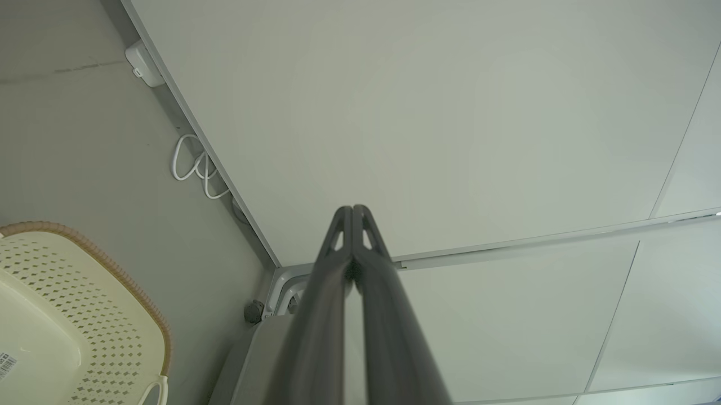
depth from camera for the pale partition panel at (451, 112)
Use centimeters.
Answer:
64.6
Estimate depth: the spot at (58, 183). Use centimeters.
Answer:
43.1
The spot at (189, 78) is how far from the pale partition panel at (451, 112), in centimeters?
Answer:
61.4
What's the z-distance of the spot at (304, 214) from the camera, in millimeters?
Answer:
836
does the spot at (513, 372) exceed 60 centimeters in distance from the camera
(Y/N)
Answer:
Y
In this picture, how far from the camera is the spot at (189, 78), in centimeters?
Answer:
61.9
